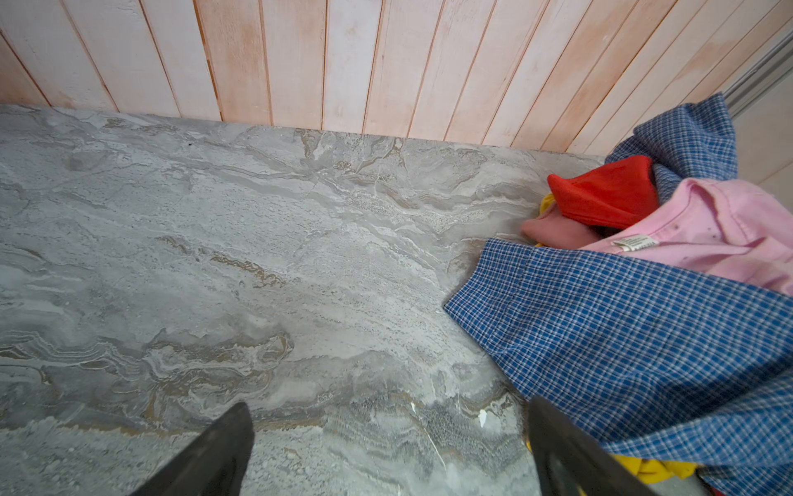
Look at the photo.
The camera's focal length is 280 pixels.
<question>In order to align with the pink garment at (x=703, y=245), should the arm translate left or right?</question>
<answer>right</answer>
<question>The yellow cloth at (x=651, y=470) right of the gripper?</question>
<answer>yes</answer>
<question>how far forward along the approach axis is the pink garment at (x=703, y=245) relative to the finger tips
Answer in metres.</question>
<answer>0.149 metres</answer>
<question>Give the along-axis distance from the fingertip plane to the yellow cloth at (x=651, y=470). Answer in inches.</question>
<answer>2.5 inches</answer>
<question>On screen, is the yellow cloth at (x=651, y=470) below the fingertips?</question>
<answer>yes</answer>
